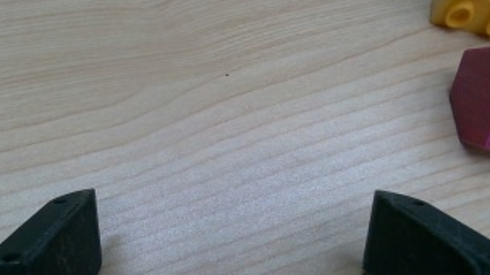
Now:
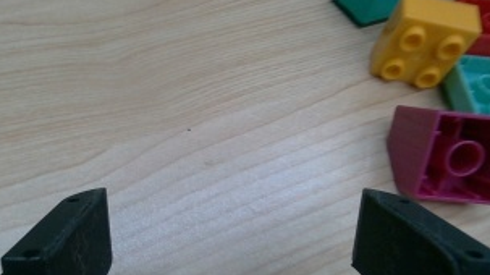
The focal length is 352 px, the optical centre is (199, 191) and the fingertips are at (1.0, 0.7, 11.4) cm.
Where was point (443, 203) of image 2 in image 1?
out of view
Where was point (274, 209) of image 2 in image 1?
[318, 158]
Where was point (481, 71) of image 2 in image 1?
out of view
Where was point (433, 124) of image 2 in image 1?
out of view
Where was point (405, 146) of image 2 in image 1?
[474, 93]
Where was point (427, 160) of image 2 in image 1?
out of view
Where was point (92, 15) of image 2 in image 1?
out of view
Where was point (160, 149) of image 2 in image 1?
[195, 94]
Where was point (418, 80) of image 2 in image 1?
[489, 27]
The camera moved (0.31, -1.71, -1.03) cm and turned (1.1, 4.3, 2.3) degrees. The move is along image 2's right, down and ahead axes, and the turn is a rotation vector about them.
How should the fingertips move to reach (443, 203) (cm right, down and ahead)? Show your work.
Same point in image 1: out of view, so can't triangulate
Depth ≈ 13.9 cm
Right of the camera ≈ 9.8 cm
Down from the camera ≈ 0.5 cm
Offset = (right, down, depth) − fingertips = (9.8, 0.5, 13.9) − (1.0, 0.7, 11.4) = (8.8, -0.2, 2.5) cm
Between the fingers? no
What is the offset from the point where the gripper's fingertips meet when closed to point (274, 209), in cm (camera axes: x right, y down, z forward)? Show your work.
Same point in image 1: (318, 158)
Lens distortion: small
Without the rotation = (318, 158) rotated by (-1.1, -4.3, -2.3) degrees = (288, 161)
Shift in y = 161 − 209 = -48 px
Pixels from centre = 161 − 191 = -30 px
Depth = (focal length × move down − pixels from centre × move ahead) ÷ shift = (352 × (-1.71) − (-30) × (-1.03)) ÷ (-48) = (-601.92 − 30.9) ÷ (-48) = -632.82 ÷ (-48) = 13.2 cm
Right of the camera = (x − centre x) × depth ÷ focal length = (274 − 199) × 13.2 ÷ 352 = 2.8 cm
Down from the camera = (y − centre y) × depth ÷ focal length = (209 − 191) × 13.2 ÷ 352 = 0.7 cm
Offset = (right, down, depth) − fingertips = (2.8, 0.7, 13.2) − (1.0, 0.7, 11.4) = (1.8, 0.0, 1.8) cm
Between the fingers? no
